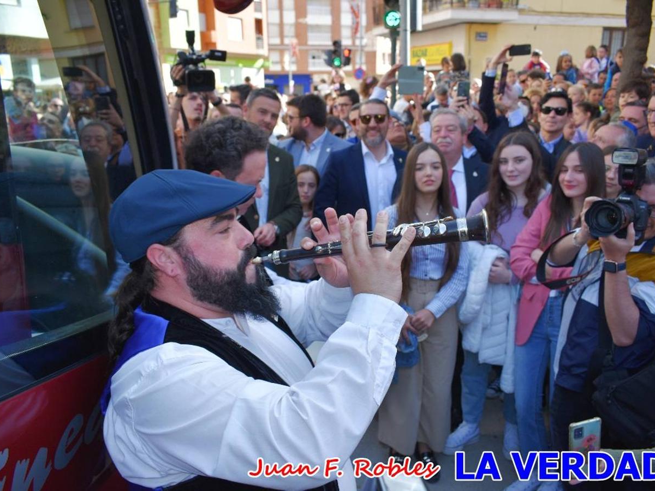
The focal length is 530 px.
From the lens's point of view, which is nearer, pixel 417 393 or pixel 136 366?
pixel 136 366

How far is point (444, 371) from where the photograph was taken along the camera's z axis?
11.4 ft

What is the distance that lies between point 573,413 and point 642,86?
517cm

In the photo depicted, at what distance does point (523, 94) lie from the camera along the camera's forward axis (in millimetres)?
10801

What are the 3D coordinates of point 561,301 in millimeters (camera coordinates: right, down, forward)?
(1395, 334, 3185)

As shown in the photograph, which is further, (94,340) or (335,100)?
(335,100)

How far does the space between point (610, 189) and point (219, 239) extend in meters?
2.70

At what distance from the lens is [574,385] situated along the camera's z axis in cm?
262

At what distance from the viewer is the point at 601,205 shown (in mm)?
2153

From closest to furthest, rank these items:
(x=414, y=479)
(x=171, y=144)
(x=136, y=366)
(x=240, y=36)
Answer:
1. (x=136, y=366)
2. (x=414, y=479)
3. (x=171, y=144)
4. (x=240, y=36)

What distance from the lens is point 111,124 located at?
7.96ft

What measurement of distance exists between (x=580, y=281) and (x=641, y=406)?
740mm

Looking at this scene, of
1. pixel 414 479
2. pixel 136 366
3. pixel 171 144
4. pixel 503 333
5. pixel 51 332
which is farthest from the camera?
pixel 503 333

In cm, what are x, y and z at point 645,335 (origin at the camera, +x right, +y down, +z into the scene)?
(140, 40, 235)

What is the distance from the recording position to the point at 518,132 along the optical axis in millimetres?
3732

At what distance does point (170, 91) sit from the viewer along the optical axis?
12028 millimetres

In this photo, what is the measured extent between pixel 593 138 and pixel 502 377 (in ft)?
7.49

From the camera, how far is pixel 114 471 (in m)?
1.99

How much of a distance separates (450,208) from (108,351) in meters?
2.31

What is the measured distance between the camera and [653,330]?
236 centimetres

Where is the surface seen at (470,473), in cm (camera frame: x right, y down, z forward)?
(94, 150, 352)

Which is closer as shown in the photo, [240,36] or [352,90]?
[352,90]

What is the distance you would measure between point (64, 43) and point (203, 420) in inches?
67.0
